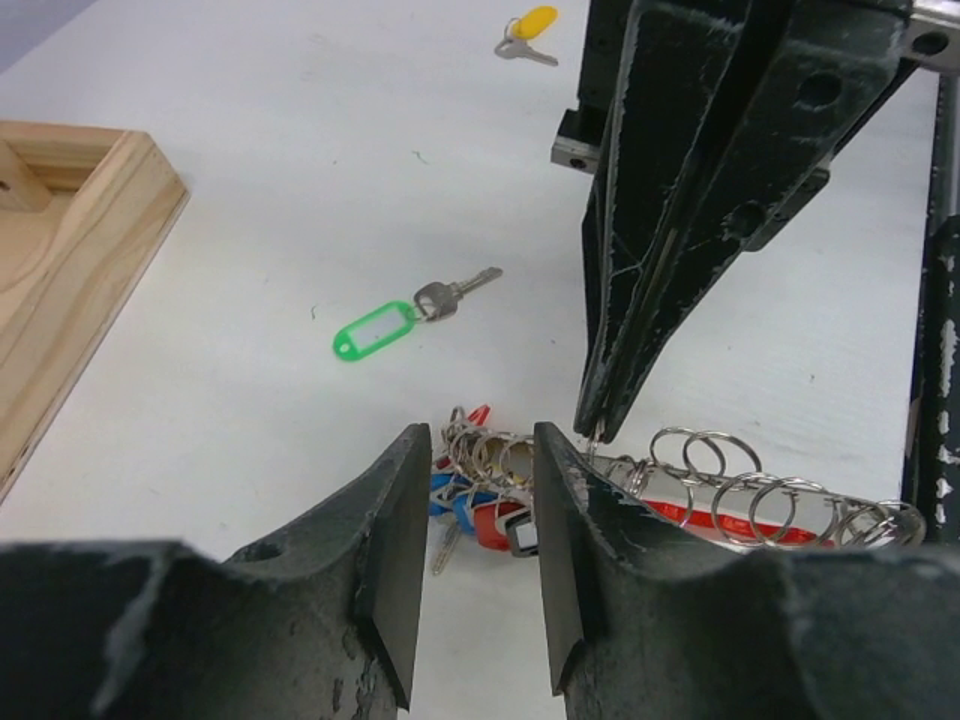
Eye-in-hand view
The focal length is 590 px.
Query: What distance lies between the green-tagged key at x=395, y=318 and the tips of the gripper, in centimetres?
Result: It's 18.8 centimetres.
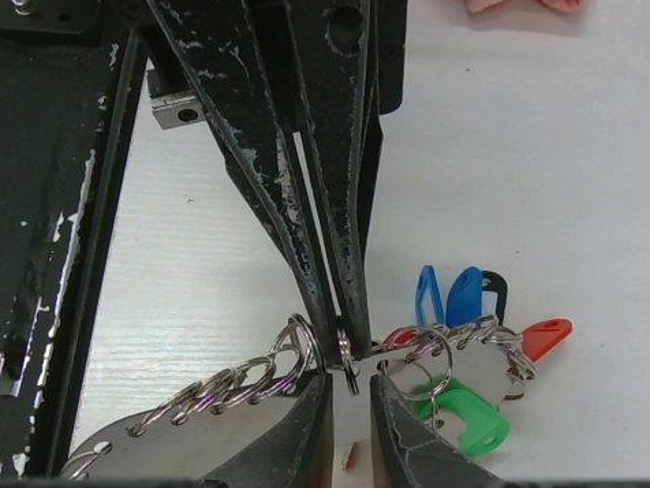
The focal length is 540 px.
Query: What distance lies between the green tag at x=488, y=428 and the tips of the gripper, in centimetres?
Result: It's 6.2 centimetres.
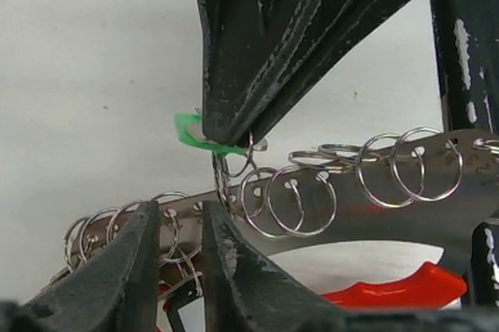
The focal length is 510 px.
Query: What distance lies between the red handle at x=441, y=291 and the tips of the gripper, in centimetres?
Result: It's 9.5 centimetres.
